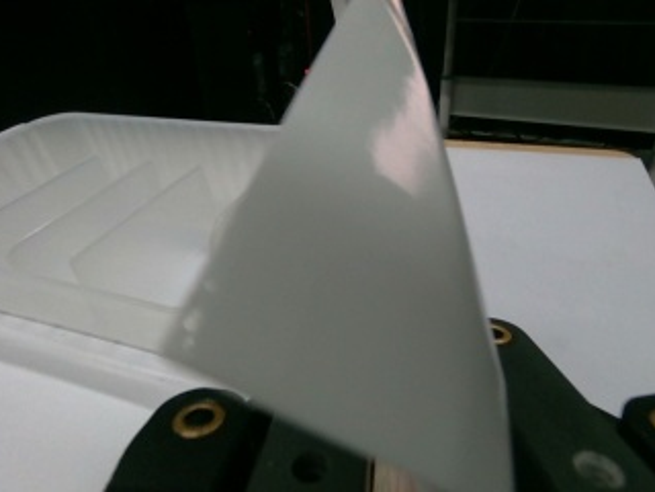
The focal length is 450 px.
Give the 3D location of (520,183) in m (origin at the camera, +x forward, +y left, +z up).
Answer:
(0.399, -0.178, 0.057)

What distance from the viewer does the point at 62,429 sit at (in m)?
0.238

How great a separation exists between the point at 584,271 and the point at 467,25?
60.50 inches

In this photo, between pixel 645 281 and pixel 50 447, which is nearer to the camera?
pixel 50 447

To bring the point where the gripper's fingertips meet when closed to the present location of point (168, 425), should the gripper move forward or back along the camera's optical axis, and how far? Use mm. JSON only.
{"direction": "back", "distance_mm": 53}

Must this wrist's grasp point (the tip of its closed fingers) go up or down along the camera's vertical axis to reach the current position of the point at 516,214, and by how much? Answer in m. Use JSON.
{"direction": "up", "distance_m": 0.033}

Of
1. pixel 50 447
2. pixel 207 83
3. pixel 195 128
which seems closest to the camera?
pixel 50 447

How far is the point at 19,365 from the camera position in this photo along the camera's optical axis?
278 millimetres

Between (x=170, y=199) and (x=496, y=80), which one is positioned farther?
(x=496, y=80)

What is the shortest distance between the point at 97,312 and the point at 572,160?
1.405 ft

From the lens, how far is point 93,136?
0.374 m

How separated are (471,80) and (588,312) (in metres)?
1.535

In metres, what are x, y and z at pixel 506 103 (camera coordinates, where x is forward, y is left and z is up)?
(1.606, -0.664, 0.527)

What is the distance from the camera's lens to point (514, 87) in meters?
1.564

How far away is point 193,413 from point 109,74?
1561mm

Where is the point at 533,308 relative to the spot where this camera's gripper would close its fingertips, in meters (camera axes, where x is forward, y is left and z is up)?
(0.162, -0.115, -0.033)

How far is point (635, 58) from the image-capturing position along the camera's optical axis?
142.9 cm

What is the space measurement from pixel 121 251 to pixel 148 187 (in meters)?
0.085

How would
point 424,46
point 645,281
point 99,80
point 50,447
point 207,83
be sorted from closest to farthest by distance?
point 50,447
point 645,281
point 99,80
point 207,83
point 424,46

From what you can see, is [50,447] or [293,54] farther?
[293,54]

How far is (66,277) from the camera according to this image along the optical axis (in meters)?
0.294

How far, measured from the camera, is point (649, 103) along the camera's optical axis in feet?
4.693

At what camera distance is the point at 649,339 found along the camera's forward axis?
0.244 m

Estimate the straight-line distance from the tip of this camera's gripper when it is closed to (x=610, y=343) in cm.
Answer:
20.5

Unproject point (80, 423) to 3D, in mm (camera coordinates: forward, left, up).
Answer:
(240, 129, -93)

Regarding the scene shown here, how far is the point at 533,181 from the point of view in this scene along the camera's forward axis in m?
0.402

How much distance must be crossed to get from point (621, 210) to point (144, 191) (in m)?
0.381
